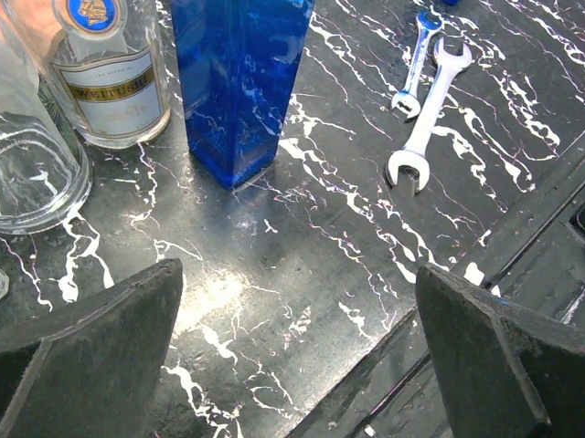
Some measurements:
### What depth does the camera see point (286, 386) at?
12 inches

### How far from the camera would you say point (15, 286) is?
11 inches

### Point (312, 74) farther than point (111, 35) by?
7 inches

### Need depth of point (223, 317) from the camera.
12 inches

### Is point (154, 100) nearer than 7 inches to the camera or not? Yes or no?
no

### How far into the scene is point (121, 36), counting from the camera?
10 inches

### Measure point (312, 74) to point (111, 35), straight line.
9 inches

